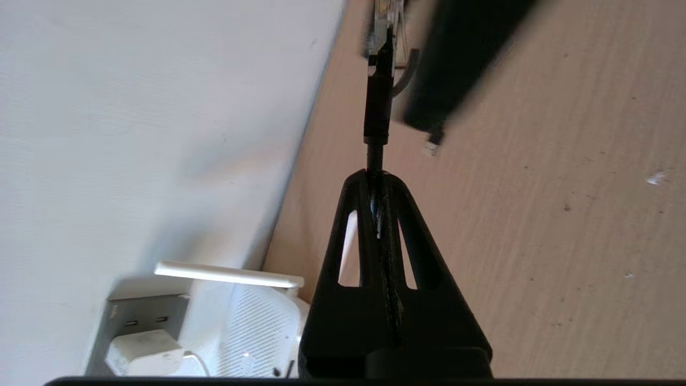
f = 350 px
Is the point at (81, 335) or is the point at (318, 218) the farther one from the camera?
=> point at (318, 218)
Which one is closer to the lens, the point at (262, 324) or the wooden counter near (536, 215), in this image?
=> wooden counter near (536, 215)
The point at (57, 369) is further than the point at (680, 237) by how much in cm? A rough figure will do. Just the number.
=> 5
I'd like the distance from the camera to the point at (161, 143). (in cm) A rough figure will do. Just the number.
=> 36
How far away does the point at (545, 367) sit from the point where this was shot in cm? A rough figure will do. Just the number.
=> 32
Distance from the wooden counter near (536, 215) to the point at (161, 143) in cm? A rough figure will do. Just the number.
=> 39
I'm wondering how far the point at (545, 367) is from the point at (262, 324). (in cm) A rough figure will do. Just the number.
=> 34
